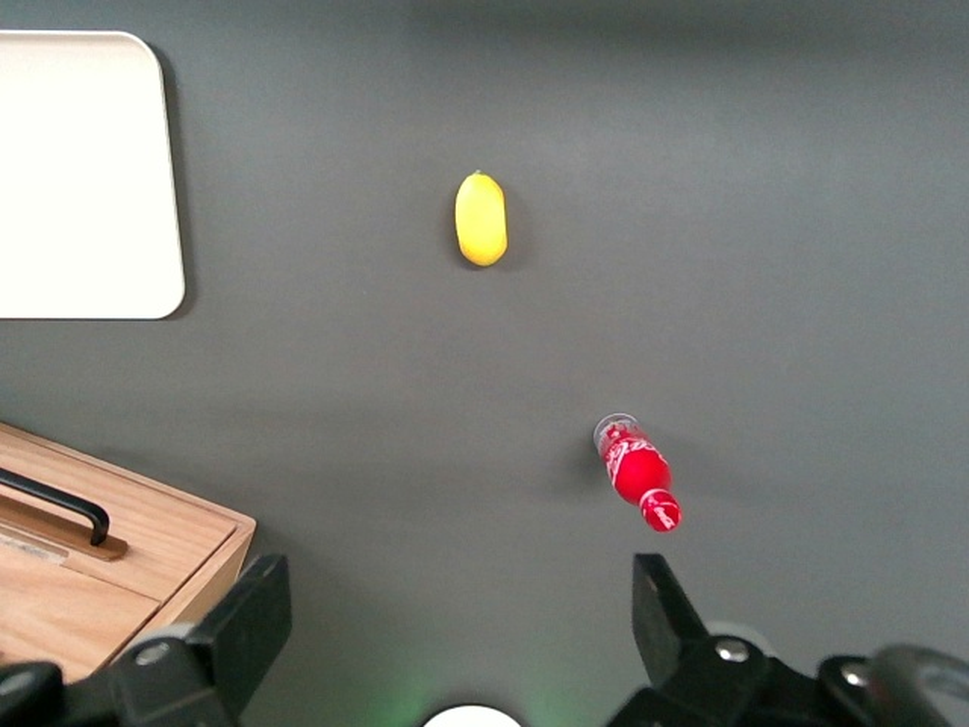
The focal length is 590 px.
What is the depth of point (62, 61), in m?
0.548
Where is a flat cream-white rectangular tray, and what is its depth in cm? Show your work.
Pixel: (76, 176)
Endpoints: (93, 32), (93, 318)
Span in pixels = 318 − 32 = 286 px
Physical span ≈ 27.2 cm
Distance from the camera = focal length × physical span ÷ span in pixels = 590 × 27.2 ÷ 286 = 56.1 cm
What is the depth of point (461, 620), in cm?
67.1
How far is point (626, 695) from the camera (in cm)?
69.3
